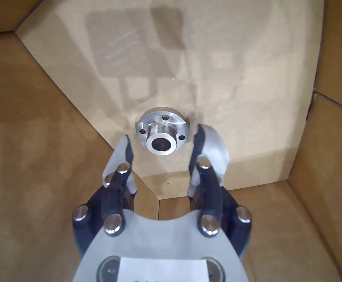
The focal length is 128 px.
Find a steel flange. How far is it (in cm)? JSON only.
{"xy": [160, 129], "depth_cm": 12.0}
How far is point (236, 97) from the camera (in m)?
0.109
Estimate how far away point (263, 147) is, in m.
0.144
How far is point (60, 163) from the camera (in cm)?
10.5
